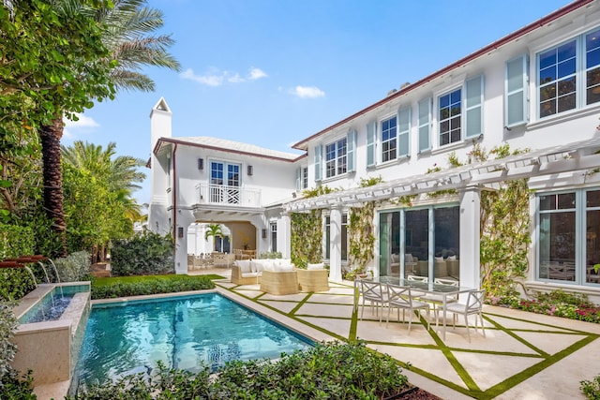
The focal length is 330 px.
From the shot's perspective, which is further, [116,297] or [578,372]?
[116,297]

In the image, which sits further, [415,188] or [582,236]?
[415,188]

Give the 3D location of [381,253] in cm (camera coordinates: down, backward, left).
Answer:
(215, -1326, -327)

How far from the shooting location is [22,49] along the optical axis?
329 cm

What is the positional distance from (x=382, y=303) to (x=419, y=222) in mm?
5250

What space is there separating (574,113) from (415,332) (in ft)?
21.4

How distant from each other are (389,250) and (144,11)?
1216cm

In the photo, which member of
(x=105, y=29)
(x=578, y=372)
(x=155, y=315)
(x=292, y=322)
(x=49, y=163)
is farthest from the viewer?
(x=49, y=163)

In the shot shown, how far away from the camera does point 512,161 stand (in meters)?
7.51

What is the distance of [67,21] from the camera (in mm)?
3473

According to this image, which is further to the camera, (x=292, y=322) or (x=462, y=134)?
(x=462, y=134)

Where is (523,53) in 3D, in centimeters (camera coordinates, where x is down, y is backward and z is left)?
(-396, -891, -606)

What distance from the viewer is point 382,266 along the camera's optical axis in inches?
519

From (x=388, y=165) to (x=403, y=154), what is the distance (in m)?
0.83

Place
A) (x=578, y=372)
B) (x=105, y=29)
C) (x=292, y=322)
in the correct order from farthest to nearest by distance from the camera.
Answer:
(x=292, y=322) → (x=578, y=372) → (x=105, y=29)

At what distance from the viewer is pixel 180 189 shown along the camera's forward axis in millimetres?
17062

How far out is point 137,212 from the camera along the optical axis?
3372 cm

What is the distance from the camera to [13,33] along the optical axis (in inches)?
126

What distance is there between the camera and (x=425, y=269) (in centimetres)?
1134

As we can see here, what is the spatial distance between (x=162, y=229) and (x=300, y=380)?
53.5 ft

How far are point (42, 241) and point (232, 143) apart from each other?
13.0 m

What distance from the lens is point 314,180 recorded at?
17.1 m

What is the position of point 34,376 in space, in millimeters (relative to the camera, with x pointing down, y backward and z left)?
(2278, -4254, 3435)
